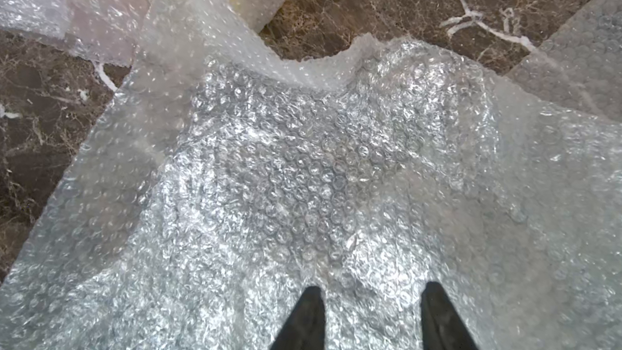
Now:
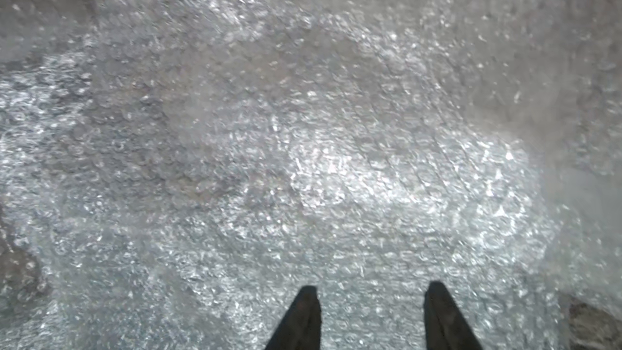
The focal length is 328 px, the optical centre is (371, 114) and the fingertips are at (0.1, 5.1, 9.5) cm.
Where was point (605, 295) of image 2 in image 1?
out of view
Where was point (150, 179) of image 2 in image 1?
[292, 231]
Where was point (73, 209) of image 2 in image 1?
[207, 208]
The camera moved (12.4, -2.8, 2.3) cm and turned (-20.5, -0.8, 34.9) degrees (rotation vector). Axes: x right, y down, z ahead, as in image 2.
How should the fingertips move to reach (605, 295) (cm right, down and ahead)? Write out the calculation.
In image 1: out of view, so can't triangulate
Depth ~ 18.1 cm
Right of the camera ~ 12.9 cm
Down from the camera ~ 9.3 cm
From the fingertips = (right, down, depth) - fingertips = (12.9, 9.3, 18.1) - (0.1, 5.1, 9.5) = (12.8, 4.2, 8.6) cm
Between the fingers? no
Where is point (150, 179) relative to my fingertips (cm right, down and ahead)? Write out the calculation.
In image 1: (292, 231)
Lens distortion: small
Corrected for the turn = (292, 231) rotated by (20.5, 0.8, -34.9) degrees = (344, 136)
Shift in x = 344 - 150 = 194 px
Pixels from centre = 344 - 371 = -27 px
Depth = (focal length * move right - pixels from centre * move ahead) / shift = (328 * 12.4 - (-27) * 2.3) / 194 = (4067.2 - (-62.1)) / 194 = 4129.3 / 194 = 21.3 cm
Right of the camera ~ -14.4 cm
Down from the camera ~ 3.9 cm
From the fingertips = (right, down, depth) - fingertips = (-14.4, 3.9, 21.3) - (0.1, 5.1, 9.5) = (-14.5, -1.2, 11.8) cm
Between the fingers? no
